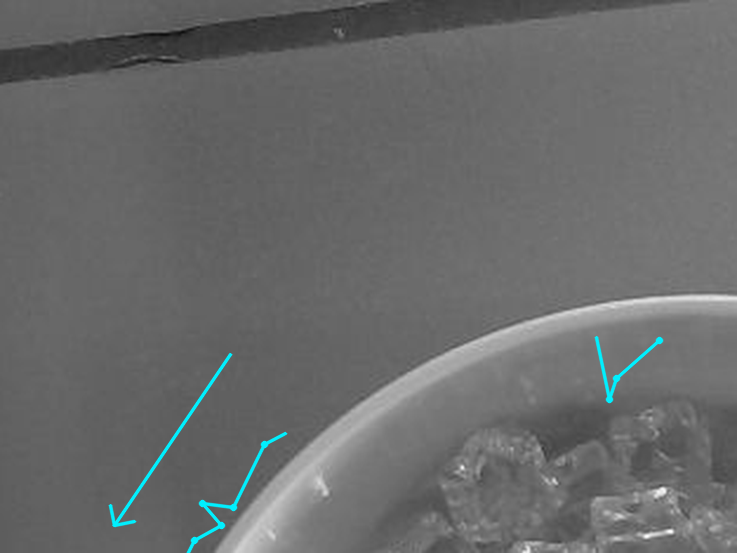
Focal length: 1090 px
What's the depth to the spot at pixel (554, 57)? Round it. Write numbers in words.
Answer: thirty centimetres
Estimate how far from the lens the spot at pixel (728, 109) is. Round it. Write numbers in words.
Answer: twenty-nine centimetres
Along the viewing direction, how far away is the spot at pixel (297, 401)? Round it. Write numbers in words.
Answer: twenty-nine centimetres
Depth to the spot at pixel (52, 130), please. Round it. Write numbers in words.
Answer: thirty-two centimetres
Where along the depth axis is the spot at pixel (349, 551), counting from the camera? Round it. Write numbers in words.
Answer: twenty-four centimetres
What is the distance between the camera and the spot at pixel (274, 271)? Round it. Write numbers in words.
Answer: thirty centimetres
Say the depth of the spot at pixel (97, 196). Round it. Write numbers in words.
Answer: thirty-one centimetres
